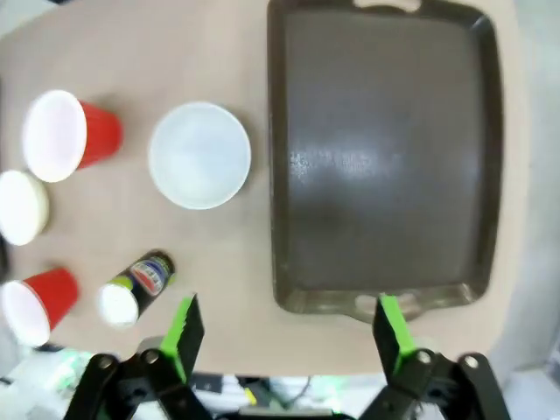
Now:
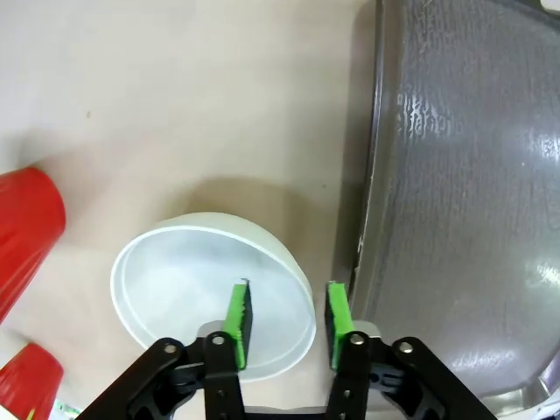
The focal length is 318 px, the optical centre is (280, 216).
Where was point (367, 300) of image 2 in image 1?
[287, 168]
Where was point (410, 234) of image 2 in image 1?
[303, 124]
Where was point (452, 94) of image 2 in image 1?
[310, 54]
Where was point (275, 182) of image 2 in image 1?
[233, 104]
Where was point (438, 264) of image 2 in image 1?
[325, 142]
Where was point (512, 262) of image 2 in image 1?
[378, 141]
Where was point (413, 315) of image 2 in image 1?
[320, 180]
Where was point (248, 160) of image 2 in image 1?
[221, 95]
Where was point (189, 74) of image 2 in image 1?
[196, 61]
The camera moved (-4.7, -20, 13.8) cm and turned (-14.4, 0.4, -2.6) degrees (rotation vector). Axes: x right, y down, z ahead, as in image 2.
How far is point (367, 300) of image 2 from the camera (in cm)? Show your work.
Same point in image 1: (287, 168)
Lens distortion: small
Corrected for the turn = (287, 168) rotated by (14.4, -0.4, 2.6) degrees = (289, 82)
Disparity in y = 82 - 300 = -218 px
Pixels from centre = 82 - 216 = -134 px
Depth = (focal length × move down - pixels from centre × move ahead) / disparity = (318 × (-20) - (-134) × 13.8) / (-218) = (-6360 - (-1849.2)) / (-218) = -4510.8 / (-218) = 20.7 cm
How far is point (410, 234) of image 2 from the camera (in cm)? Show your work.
Same point in image 1: (303, 124)
Lens distortion: too large to triangulate
Estimated depth ≈ 17.8 cm
